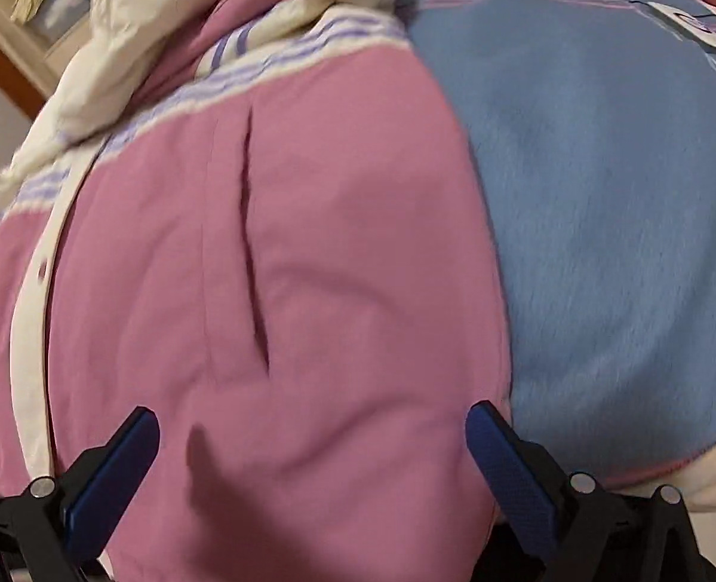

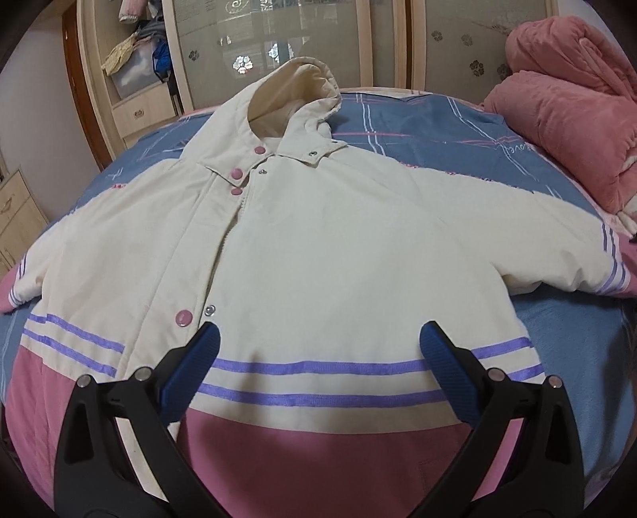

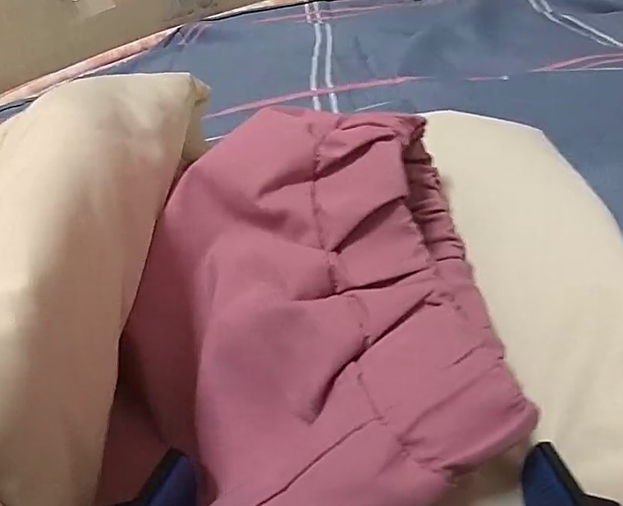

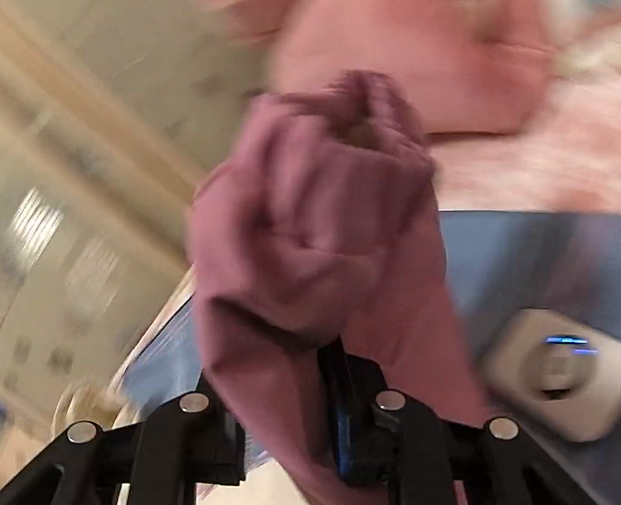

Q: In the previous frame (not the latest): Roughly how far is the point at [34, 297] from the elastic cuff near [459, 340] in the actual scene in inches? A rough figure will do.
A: ~4 in.
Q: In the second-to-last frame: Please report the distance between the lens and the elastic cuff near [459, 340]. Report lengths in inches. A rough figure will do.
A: ~4 in.
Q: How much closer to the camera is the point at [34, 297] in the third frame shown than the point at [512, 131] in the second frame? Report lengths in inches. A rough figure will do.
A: 13 in.
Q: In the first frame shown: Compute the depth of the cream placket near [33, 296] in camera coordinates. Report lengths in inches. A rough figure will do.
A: ~7 in.
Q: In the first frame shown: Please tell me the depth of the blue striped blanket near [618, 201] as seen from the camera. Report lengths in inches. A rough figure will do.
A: ~5 in.
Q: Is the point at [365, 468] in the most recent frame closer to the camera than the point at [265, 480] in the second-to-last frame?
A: Yes.
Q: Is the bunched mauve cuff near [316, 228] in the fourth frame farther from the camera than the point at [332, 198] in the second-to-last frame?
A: No.
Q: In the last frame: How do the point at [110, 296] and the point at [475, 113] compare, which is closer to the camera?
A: The point at [475, 113].
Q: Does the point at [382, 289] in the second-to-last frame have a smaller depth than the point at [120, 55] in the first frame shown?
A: Yes.
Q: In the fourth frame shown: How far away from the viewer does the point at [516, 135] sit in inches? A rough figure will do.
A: ~14 in.
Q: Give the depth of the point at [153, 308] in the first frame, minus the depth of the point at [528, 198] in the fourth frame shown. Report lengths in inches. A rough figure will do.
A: -6 in.
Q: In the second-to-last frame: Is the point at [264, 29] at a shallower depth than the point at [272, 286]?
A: No.
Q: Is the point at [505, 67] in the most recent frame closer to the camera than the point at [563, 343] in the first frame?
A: No.
